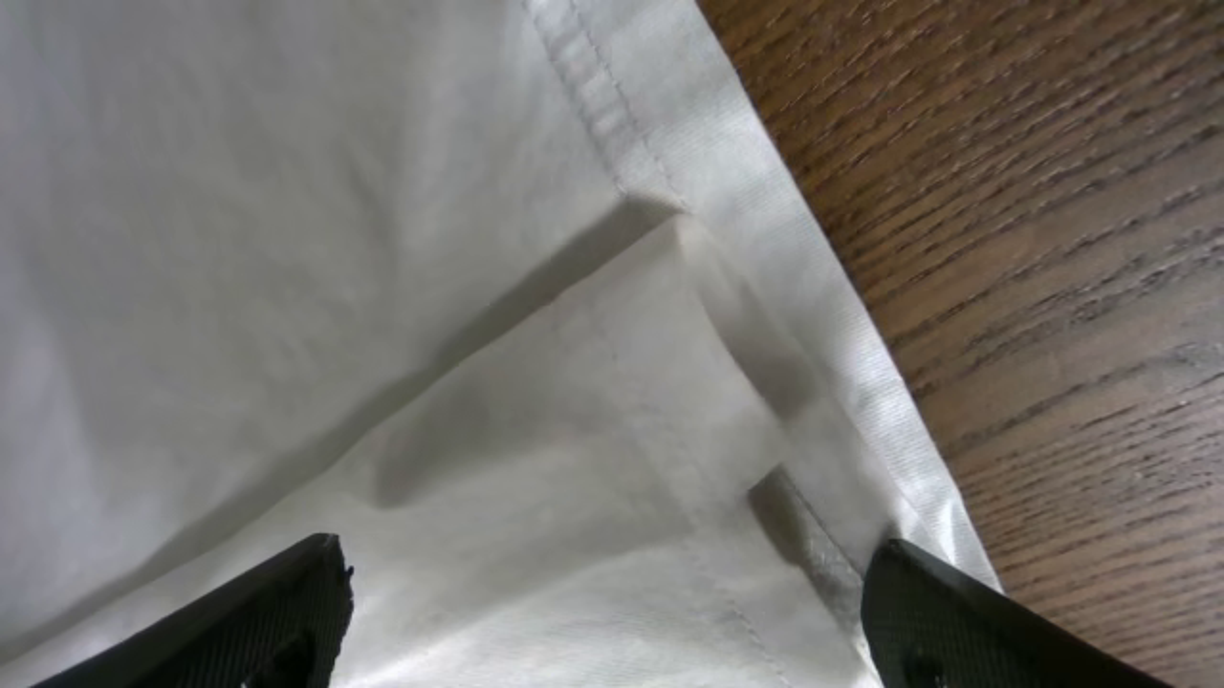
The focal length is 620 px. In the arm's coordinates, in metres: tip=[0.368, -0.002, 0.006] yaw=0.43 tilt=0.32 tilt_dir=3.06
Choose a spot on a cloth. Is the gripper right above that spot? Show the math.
Cloth: at (375, 327)
Spot straight below the gripper: (624, 528)
Gap right in the image ≈ -0.047 m
Gap up in the image ≈ 0.032 m
Image right, in the arm's axes = (cos(yaw), sin(yaw)) = (cos(0.43), sin(0.43)) = (0.909, 0.417)
Image up, in the arm's axes = (-sin(yaw), cos(yaw)) = (-0.417, 0.909)
Move = gap right * image right + gap up * image up = -0.047 * (0.909, 0.417) + 0.032 * (-0.417, 0.909) = (-0.056, 0.009) m
Goal = tip + move = (0.368, -0.002) + (-0.056, 0.009) = (0.312, 0.007) m
Length of the move = sqrt((-0.056)^2 + 0.009^2) = 0.057 m
Lined up (within 0.02 m)? 0.057 >= 0.02, so no
